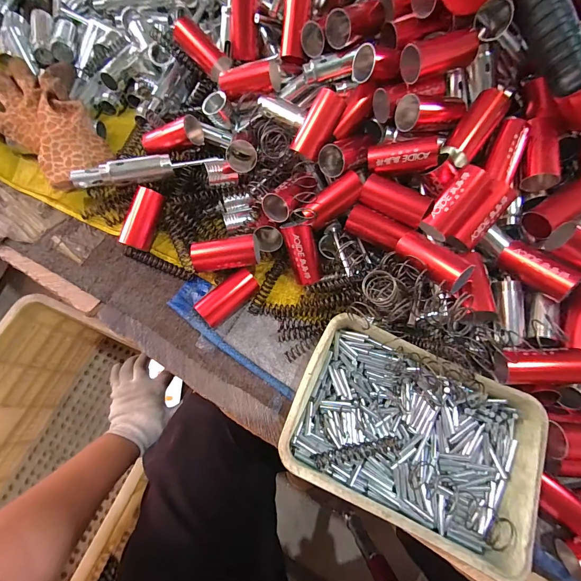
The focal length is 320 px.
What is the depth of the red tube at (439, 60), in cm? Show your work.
Edges: (399, 68), (479, 41)
Real span ≈ 7.7 cm
Span in pixels = √((479 − 399)² + (68 − 41)²) = 84 px
Distance from the camera = focal length × real span ÷ span in pixels = 320 × 7.7 ÷ 84 = 29.3 cm
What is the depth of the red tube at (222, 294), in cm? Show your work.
Edges: (202, 318), (254, 276)
Real span ≈ 6.6 cm
Span in pixels = √((254 − 202)² + (318 − 276)²) = 67 px
Distance from the camera = focal length × real span ÷ span in pixels = 320 × 6.6 ÷ 67 = 31.5 cm
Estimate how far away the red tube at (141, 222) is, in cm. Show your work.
Edges: (153, 190), (132, 248)
Real span ≈ 6.4 cm
Span in pixels = √((153 − 132)² + (248 − 190)²) = 62 px
Distance from the camera = focal length × real span ÷ span in pixels = 320 × 6.4 ÷ 62 = 33.0 cm
